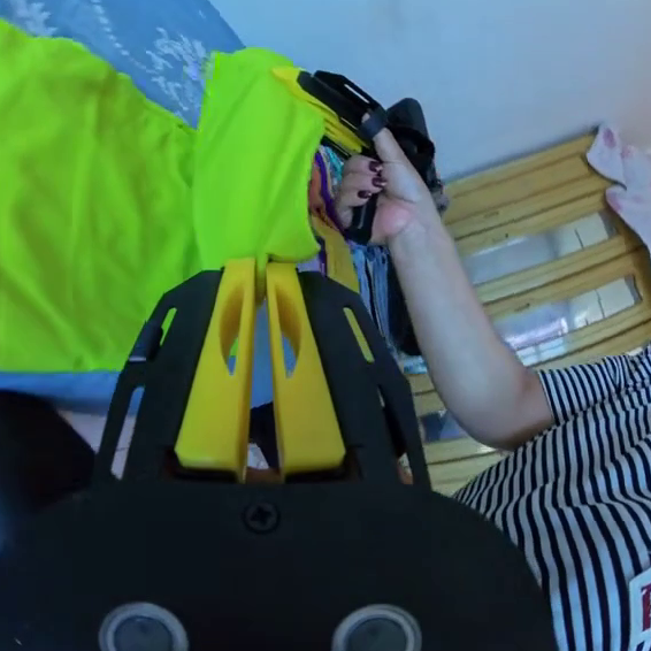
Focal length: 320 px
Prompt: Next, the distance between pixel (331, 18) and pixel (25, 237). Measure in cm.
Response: 143.8

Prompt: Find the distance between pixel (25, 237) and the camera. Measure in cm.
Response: 21.4

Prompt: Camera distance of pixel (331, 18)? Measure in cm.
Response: 95.9

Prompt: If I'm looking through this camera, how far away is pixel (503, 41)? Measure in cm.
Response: 113.0

